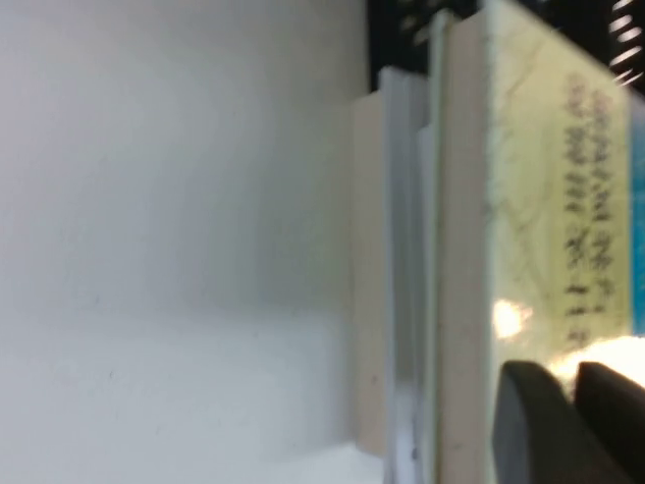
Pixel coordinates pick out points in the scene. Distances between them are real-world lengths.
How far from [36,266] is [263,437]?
5.29 inches

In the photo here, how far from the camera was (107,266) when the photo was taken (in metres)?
0.260

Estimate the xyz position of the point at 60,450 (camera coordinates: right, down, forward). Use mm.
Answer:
(-101, 81, 239)

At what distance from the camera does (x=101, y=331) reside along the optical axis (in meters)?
0.255

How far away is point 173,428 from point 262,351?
57mm

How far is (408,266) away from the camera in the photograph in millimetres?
307

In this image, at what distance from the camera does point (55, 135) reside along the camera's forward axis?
0.830 feet

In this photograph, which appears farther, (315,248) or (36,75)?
(315,248)

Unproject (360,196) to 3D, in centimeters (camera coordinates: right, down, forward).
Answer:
(2.1, -2.6, 34.5)

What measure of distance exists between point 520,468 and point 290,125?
26.9 cm

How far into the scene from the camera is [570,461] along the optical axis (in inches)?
3.07

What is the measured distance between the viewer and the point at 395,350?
0.987ft

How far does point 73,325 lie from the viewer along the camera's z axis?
0.813 ft

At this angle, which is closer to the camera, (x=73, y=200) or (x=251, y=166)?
(x=73, y=200)

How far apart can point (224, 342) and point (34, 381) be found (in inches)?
3.38

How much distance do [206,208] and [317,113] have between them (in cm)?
9.7

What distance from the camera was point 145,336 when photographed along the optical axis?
0.267 metres

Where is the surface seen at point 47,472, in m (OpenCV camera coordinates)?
(-0.105, 0.088, 0.235)

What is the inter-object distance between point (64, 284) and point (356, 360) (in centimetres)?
16.4

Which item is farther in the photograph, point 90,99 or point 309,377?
point 309,377

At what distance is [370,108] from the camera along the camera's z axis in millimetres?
348
